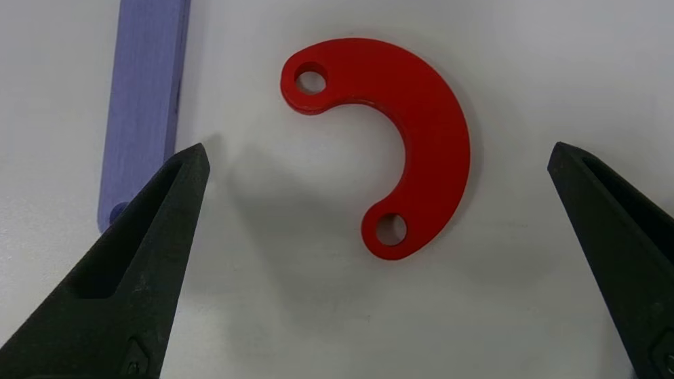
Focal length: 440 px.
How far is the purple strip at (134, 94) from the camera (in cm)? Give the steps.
Physical size ≈ 2.0 cm
Endpoints: (110, 92), (179, 99)
Apparent size = sqrt((179 - 110)^2 + (99 - 92)^2) = 69 px
Distance from the camera = focal length * physical size / apparent size = 440 * 2.0 / 69 = 12.8 cm
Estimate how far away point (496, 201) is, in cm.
13.6
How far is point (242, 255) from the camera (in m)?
0.134
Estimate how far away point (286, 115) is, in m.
0.137
